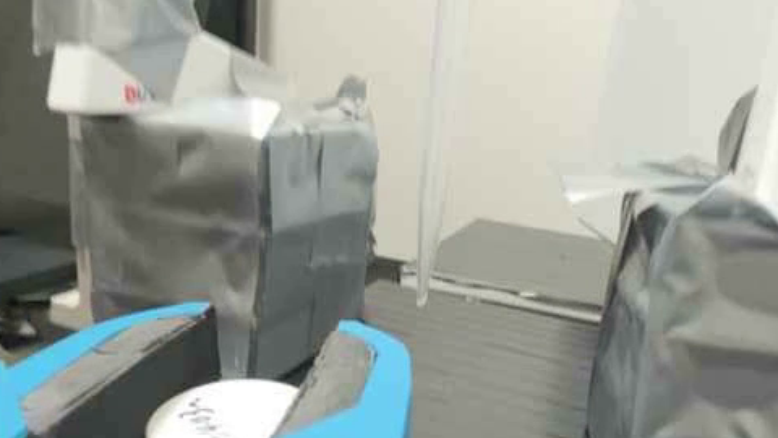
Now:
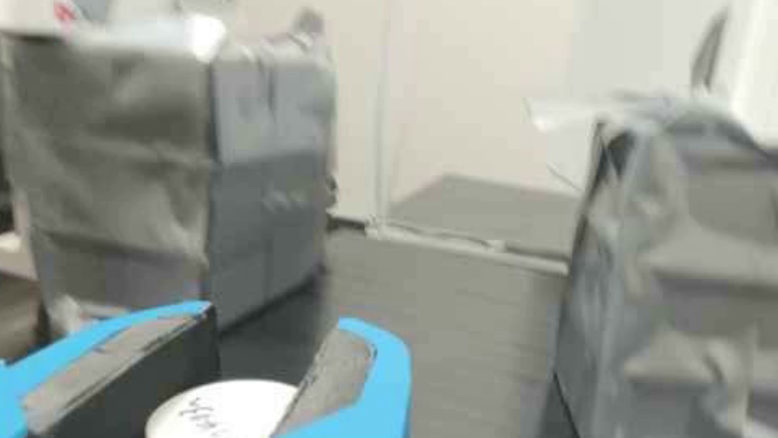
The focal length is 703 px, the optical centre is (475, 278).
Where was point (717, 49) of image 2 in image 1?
[744, 129]
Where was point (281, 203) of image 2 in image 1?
[324, 263]
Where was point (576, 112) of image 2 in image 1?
[604, 188]
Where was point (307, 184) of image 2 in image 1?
[348, 244]
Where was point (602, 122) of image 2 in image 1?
[630, 193]
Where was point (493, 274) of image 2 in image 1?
[524, 326]
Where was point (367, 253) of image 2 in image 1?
[404, 305]
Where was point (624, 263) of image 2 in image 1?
[654, 335]
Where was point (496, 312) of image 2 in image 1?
[528, 366]
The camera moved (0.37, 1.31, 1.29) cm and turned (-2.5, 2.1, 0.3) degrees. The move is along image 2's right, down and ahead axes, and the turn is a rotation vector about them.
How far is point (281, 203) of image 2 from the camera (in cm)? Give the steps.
Match in image 1: (324, 263)
Lens distortion: small
Corrected for the turn = (324, 263) rotated by (2.5, -2.1, -0.3) degrees = (296, 233)
Shift in y = 233 - 203 = 30 px
Pixels from centre = 233 - 278 = -45 px
Depth = (focal length · move down - pixels from centre · move ahead) / shift = (703 · 1.31 - (-45) · 1.29) / 30 = (920.93 - (-58.05)) / 30 = 978.98 / 30 = 32.6 cm
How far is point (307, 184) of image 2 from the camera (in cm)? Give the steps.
Match in image 1: (348, 244)
Lens distortion: small
Corrected for the turn = (348, 244) rotated by (2.5, -2.1, -0.3) degrees = (321, 214)
Shift in y = 214 - 184 = 30 px
Pixels from centre = 214 - 278 = -64 px
Depth = (focal length · move down - pixels from centre · move ahead) / shift = (703 · 1.31 - (-64) · 1.29) / 30 = (920.93 - (-82.56)) / 30 = 1003.49 / 30 = 33.4 cm
